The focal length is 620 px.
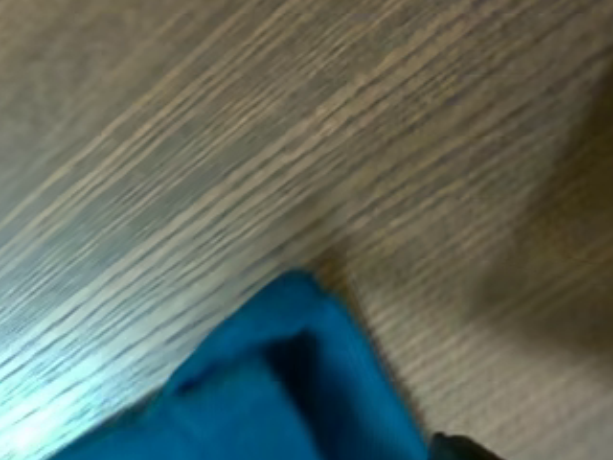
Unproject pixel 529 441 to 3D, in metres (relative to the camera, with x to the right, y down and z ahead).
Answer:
(0.045, 0.043, 0.134)

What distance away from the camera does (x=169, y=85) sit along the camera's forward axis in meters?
0.142

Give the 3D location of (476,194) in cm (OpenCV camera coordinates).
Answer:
(3.4, -0.7, 13.1)

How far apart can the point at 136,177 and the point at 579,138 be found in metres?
0.095

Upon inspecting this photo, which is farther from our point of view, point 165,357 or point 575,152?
point 165,357

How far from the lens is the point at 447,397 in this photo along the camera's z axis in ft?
0.447

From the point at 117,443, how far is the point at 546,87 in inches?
5.00

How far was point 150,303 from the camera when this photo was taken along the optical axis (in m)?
0.148

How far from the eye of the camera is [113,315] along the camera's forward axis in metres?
0.151

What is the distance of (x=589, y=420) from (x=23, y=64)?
0.496 feet

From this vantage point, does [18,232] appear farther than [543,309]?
Yes

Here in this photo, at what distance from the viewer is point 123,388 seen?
0.152m

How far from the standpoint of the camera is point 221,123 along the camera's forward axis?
0.141 meters

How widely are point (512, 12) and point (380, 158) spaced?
3.7 cm

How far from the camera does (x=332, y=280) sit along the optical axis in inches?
5.47

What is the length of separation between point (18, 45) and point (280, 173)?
0.076 m

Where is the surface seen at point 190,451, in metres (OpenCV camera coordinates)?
(-0.028, 0.054, 0.147)

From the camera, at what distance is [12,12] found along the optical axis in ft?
0.489

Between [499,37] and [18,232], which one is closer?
[499,37]

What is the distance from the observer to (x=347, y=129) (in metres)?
0.135

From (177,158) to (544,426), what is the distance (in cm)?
9.7
